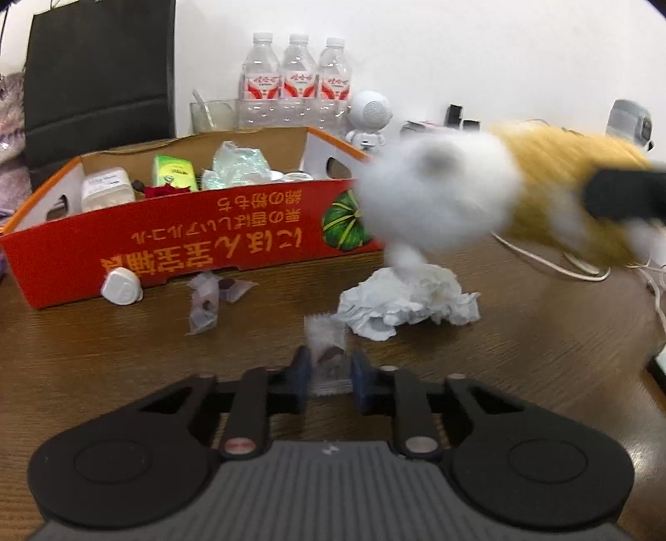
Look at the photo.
What's the range from the camera to the red box at <187, 233>? (in cm) Tell me briefly. 19.2 centimetres or so.
The spot at <377, 43> vs the spot at <122, 73>: is the first one farther from the camera? yes
The spot at <520, 78> closer than 30 centimetres to the lens? no
Which is closer to the camera if you compare the spot at <136, 498> and the spot at <236, 199>? Tell me briefly. Should be the spot at <136, 498>.
Range to the spot at <404, 89>? (in cm) Answer in a sentence. It's about 54.4 centimetres away.
Please report the distance between the lens and the spot at <393, 101>. (in cm) Answer in a sentence. It's roughly 55.5 centimetres from the lens.
